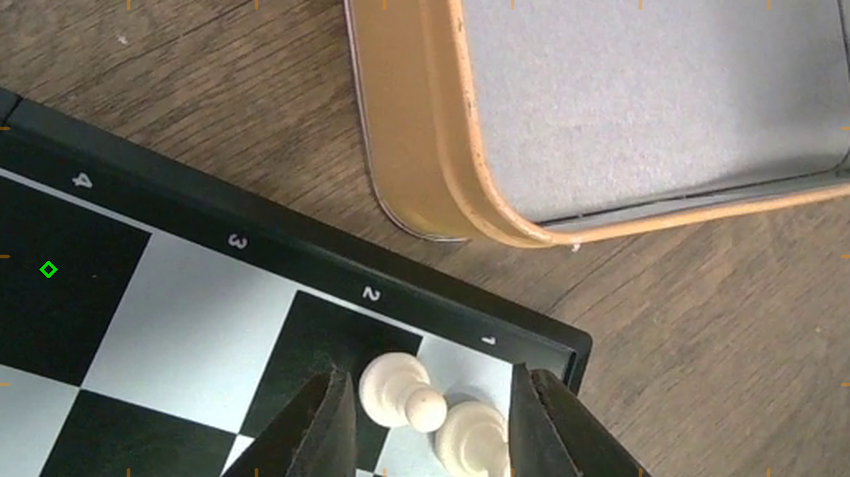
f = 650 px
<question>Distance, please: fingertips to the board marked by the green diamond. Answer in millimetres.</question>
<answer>79</answer>
